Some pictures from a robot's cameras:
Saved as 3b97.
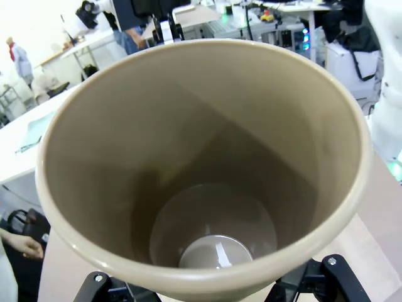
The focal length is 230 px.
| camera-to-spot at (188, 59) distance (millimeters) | 103 |
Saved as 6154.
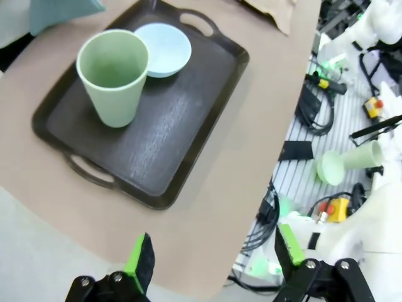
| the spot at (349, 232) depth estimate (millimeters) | 343 |
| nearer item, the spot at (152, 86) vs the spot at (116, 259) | spot at (116, 259) |
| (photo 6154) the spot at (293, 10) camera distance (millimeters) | 625 |
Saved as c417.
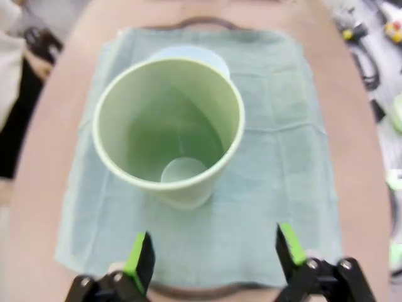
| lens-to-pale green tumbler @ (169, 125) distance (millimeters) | 207 |
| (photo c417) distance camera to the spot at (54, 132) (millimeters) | 305 |
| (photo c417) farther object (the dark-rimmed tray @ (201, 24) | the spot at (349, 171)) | dark-rimmed tray @ (201, 24) |
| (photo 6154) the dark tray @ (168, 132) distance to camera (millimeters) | 403 |
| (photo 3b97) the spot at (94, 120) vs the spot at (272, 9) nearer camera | spot at (94, 120) |
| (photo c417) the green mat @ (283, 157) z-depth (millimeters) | 282 |
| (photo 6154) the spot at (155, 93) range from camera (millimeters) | 409 |
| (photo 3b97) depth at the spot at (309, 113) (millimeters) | 88 |
